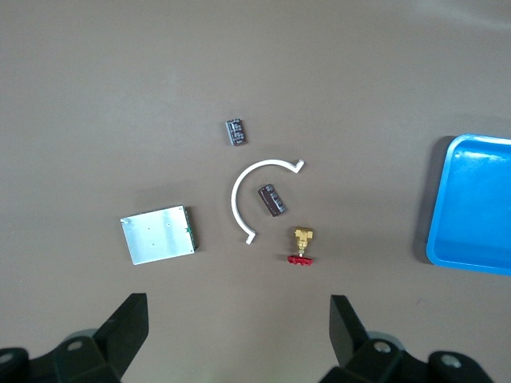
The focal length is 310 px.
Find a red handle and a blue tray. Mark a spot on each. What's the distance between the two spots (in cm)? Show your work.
Red handle: at (300, 260), depth ≈ 61.9 cm
Blue tray: at (447, 207), depth ≈ 62.7 cm
Difference in the image plane ≈ 32.0 cm
Depth difference = 62.7 - 61.9 = 0.8 cm
Total distance = √(difference in the image plane² + depth difference²) = √(32.0² + 0.8²) = 32.0 cm
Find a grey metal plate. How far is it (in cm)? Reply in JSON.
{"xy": [160, 234], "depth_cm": 61.5}
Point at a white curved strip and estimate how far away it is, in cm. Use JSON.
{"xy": [235, 198], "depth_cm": 62.8}
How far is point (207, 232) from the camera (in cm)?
65.1
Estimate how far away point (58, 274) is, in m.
0.671
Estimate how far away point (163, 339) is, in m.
0.686
